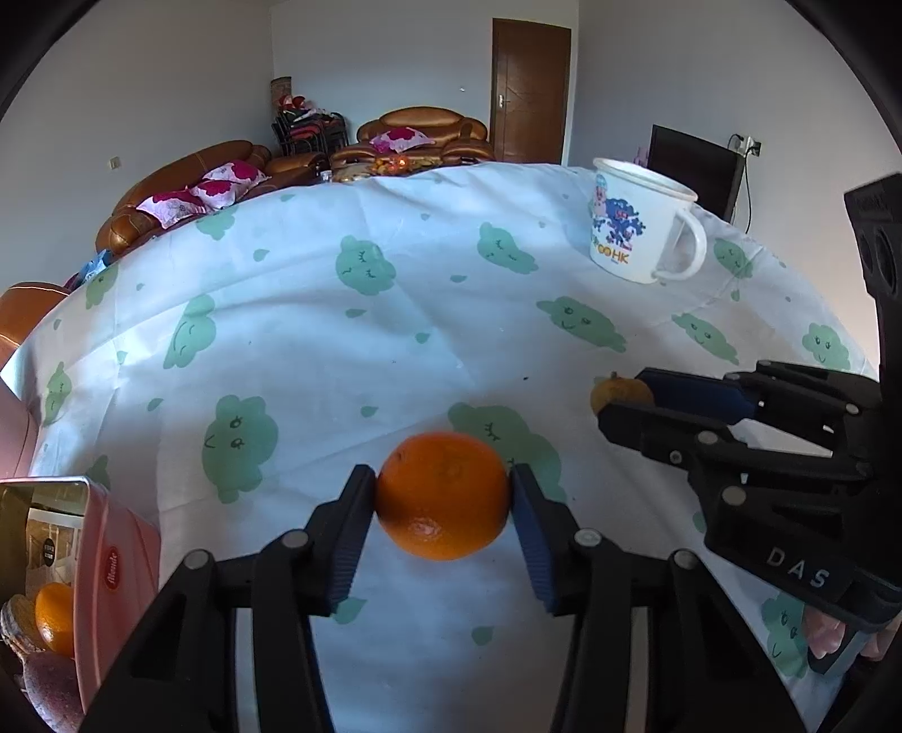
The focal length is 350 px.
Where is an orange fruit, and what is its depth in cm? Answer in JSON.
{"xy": [443, 494], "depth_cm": 10.0}
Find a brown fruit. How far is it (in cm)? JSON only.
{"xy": [615, 388], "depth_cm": 13.0}
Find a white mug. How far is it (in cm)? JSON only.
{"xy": [640, 210], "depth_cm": 21.4}
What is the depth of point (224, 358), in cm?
19.2
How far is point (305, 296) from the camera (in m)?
0.229
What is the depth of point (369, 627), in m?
0.098
